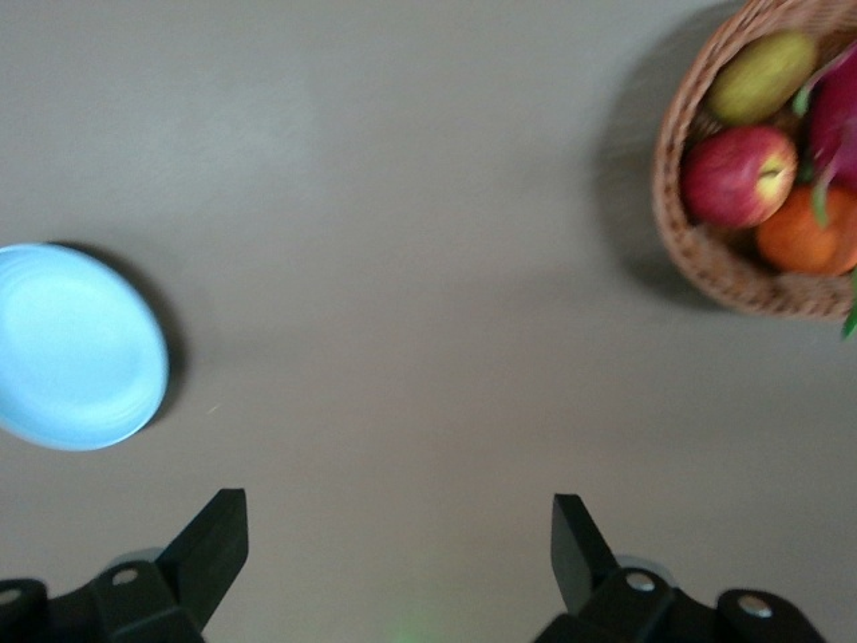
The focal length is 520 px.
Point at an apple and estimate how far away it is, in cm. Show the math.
Location: (739, 176)
Opposite edges: (739, 126), (739, 228)
Apparent span = 228 - 126 = 102 px
Actual span: about 7.1 cm
Distance = focal length * actual span / apparent span = 520 * 7.1 / 102 = 36.2 cm
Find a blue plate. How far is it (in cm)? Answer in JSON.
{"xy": [74, 346], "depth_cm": 48.5}
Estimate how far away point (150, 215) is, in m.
0.451
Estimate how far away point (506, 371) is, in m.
0.493
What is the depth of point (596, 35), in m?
0.400
